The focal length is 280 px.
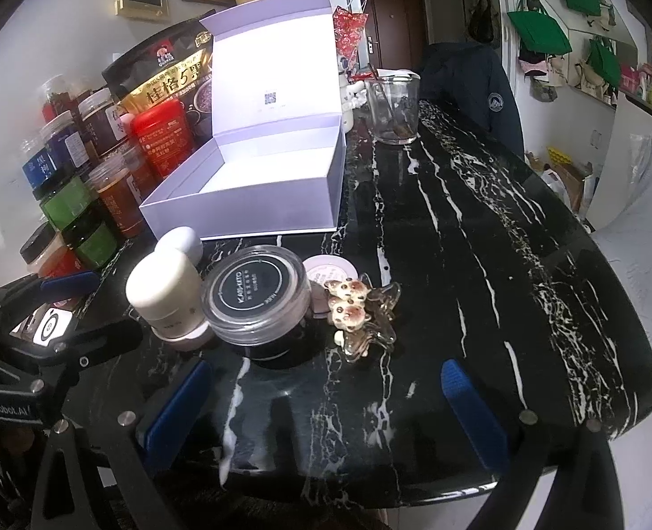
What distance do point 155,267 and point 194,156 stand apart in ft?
0.913

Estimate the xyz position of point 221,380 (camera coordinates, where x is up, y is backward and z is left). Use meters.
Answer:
(-0.079, -0.167, 0.072)

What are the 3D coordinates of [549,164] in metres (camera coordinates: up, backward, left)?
(0.904, -1.657, -1.925)

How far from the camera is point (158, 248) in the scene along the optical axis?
0.232 metres

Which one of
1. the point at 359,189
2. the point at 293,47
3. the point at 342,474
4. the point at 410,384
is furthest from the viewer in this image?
the point at 293,47

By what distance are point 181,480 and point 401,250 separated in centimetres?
24.7

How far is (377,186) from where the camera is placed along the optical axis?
1.030 feet

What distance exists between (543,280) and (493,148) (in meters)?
0.310

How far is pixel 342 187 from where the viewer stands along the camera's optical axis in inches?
12.75

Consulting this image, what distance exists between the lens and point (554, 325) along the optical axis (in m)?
0.153

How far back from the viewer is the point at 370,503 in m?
0.102

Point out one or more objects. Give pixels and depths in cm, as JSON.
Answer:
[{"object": "black-lidded jar", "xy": [255, 300], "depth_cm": 14.5}, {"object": "pink-lidded tin", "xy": [329, 269], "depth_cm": 21.2}]

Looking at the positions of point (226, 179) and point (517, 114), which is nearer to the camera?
point (226, 179)

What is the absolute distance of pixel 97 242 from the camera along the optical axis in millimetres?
277

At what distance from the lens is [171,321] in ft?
0.520

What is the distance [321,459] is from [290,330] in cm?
7.7

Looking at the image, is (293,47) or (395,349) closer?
(395,349)

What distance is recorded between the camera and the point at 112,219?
1.000ft
